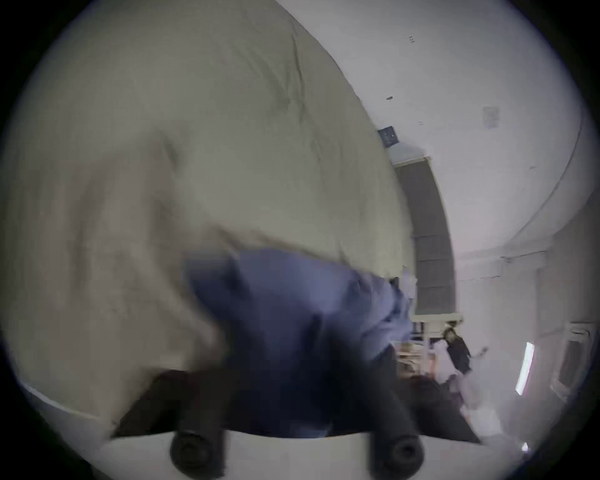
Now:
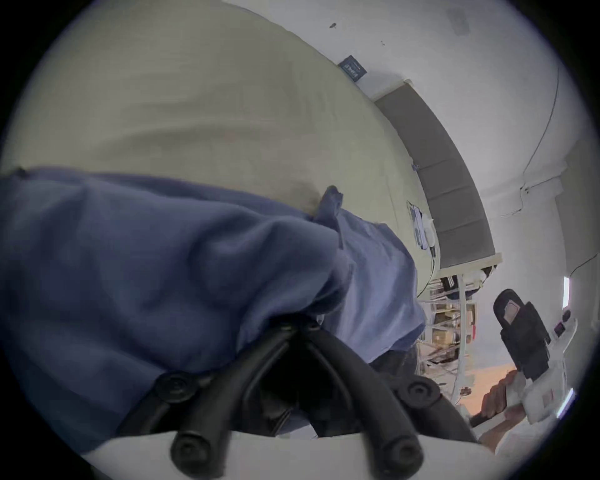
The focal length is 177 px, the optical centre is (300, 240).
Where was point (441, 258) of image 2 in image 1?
[417, 307]
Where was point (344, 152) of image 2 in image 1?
[385, 244]
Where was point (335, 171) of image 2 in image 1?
[382, 259]
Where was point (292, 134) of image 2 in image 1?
[375, 243]
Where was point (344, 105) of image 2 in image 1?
[386, 197]
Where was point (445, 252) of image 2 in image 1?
[420, 303]
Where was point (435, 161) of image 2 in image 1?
[430, 234]
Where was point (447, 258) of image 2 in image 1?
[420, 308]
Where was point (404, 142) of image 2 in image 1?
[410, 212]
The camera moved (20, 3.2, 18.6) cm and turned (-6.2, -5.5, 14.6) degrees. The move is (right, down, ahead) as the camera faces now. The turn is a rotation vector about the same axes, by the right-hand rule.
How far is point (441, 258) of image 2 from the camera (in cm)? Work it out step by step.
Same point in image 1: (417, 307)
Lens distortion: too large to triangulate
Depth by eye ≈ 62.8 cm
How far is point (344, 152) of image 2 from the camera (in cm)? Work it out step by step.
Same point in image 1: (385, 244)
Lens distortion: too large to triangulate
Depth by eye ≈ 24.3 cm
